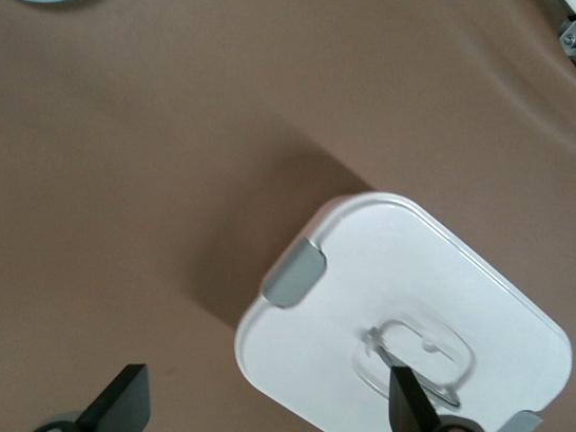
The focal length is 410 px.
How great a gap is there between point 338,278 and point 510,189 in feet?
0.999

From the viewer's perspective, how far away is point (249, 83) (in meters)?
0.476

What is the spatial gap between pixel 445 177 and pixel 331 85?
186 millimetres

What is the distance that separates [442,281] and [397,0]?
31.8cm

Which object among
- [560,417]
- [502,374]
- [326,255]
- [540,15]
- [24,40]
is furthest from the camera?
[560,417]

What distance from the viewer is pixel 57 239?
49.7 cm

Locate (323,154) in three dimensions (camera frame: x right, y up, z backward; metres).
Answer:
(0.043, 0.074, -0.500)

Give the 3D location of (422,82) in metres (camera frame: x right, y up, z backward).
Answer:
(0.161, 0.158, -0.491)

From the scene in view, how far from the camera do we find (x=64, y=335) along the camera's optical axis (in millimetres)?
525

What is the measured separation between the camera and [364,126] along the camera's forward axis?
497 millimetres

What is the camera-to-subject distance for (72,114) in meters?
0.468

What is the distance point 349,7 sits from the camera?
0.466 m

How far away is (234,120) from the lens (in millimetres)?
484

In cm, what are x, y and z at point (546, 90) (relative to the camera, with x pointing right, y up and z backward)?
(32.1, 15.5, -50.4)

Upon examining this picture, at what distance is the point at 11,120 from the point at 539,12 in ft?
2.036

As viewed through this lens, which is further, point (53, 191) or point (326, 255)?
point (53, 191)

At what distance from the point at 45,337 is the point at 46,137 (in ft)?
0.836

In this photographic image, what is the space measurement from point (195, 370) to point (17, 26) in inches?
17.89

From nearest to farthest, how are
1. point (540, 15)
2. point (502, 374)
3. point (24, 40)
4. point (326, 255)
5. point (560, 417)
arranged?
point (326, 255) < point (502, 374) < point (24, 40) < point (540, 15) < point (560, 417)

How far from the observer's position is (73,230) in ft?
1.629

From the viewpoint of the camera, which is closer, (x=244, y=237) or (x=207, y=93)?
(x=207, y=93)

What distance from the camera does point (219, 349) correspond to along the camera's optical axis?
54.8 centimetres

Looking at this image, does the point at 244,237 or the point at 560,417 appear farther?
the point at 560,417
